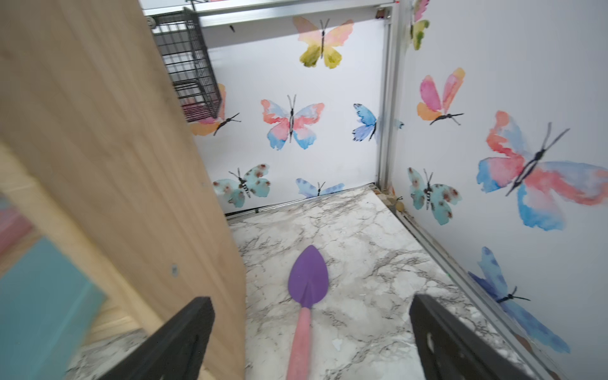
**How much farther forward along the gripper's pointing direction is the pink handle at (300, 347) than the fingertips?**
10.0 cm

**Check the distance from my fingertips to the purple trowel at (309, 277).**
30.2 cm

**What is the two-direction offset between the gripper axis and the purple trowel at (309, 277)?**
right: 0.4 cm, then down: 21.5 cm

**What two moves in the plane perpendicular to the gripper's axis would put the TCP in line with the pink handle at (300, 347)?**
left: 0.7 cm, then down: 21.0 cm

